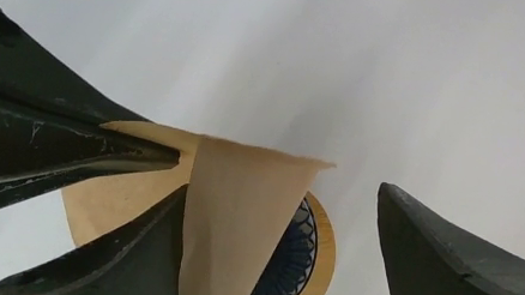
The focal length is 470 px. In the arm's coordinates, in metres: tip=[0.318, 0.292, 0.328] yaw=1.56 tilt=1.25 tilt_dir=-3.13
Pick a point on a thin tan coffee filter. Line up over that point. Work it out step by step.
Thin tan coffee filter: pixel (227, 236)
Where the gripper would land: (308, 249)
Error right in the image ≈ -0.020 m
Error up in the image ≈ -0.012 m, ignoring height (the point only appears above the landing spot because of the viewpoint)
Image right, in the arm's axes = (cos(yaw), sin(yaw)) = (cos(1.56), sin(1.56)) = (0.011, 1.000)
Image up, in the arm's axes = (-sin(yaw), cos(yaw)) = (-1.000, 0.011)
Move = error right * image right + error up * image up = -0.020 * (0.011, 1.000) + (-0.012) * (-1.000, 0.011) = (0.012, -0.020) m
Target = tip + move = (0.318, 0.292) + (0.012, -0.020) = (0.330, 0.272) m
Distance to move = sqrt(0.012^2 + (-0.020)^2) = 0.023 m
Lined up already (within 0.02 m)? 0.023 >= 0.02, so no
